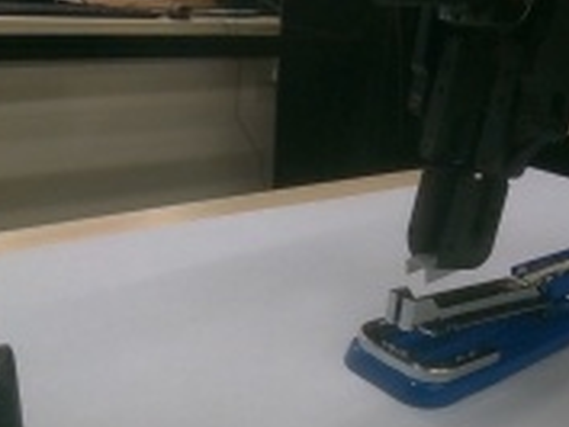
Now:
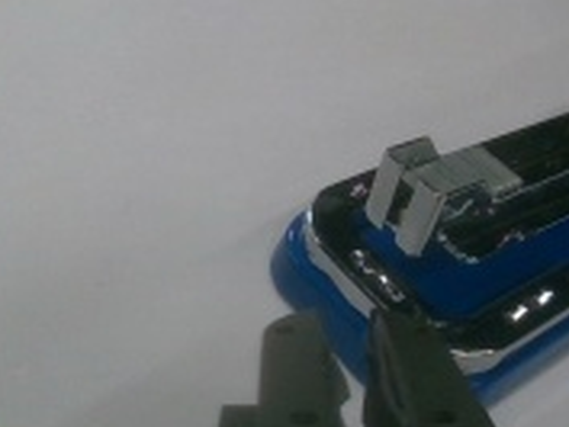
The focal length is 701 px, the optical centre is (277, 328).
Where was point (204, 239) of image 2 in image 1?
[310, 351]
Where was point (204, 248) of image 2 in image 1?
[310, 355]
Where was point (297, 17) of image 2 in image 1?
[341, 268]
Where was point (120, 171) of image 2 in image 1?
[264, 329]
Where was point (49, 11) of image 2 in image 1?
[214, 271]
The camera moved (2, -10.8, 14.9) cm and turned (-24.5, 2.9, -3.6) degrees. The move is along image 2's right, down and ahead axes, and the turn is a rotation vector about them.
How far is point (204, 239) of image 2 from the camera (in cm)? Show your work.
In image 1: (310, 351)
Lens distortion: small
Corrected for the turn = (310, 351) rotated by (24.5, -2.9, 3.6) degrees = (284, 37)
Disparity in y = 37 - 239 = -202 px
Pixels from centre = 37 - 328 = -291 px
Depth = (focal length * move down - pixels from centre * move ahead) / disparity = (701 * (-10.8) - (-291) * 14.9) / (-202) = (-7570.8 - (-4335.9)) / (-202) = -3234.9 / (-202) = 16.0 cm
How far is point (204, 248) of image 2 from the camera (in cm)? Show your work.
In image 1: (310, 355)
Lens distortion: small
Corrected for the turn = (310, 355) rotated by (24.5, -2.9, 3.6) degrees = (283, 42)
Disparity in y = 42 - 248 = -206 px
Pixels from centre = 42 - 328 = -286 px
Depth = (focal length * move down - pixels from centre * move ahead) / disparity = (701 * (-10.8) - (-286) * 14.9) / (-206) = (-7570.8 - (-4261.4)) / (-206) = -3309.4 / (-206) = 16.1 cm
